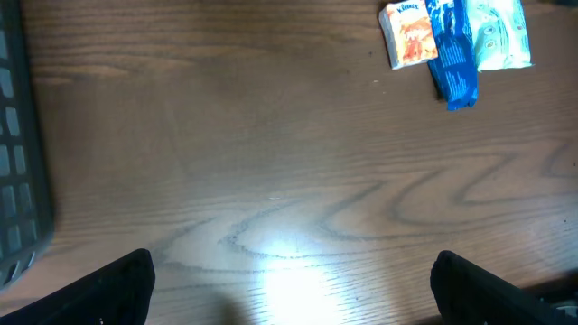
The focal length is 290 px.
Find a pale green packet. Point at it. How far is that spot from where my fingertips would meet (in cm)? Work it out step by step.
Where the fingertips would meet: pixel (287, 267), depth ≈ 9.5 cm
Pale green packet: pixel (494, 14), depth ≈ 37.3 cm
Ahead = object depth - fingertip depth = 37.3 - 9.5 = 27.8 cm
Right of the fingertips ≈ 26.3 cm
Down from the fingertips ≈ -22.5 cm
Distance = sqrt(ahead^2 + right^2 + down^2) = sqrt(27.8^2 + 26.3^2 + (-22.5)^2) = 44.4 cm
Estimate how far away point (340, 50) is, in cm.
36.7
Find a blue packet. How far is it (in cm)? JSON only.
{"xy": [452, 68], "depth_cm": 36.4}
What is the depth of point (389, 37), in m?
0.36
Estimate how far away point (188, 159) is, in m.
0.34
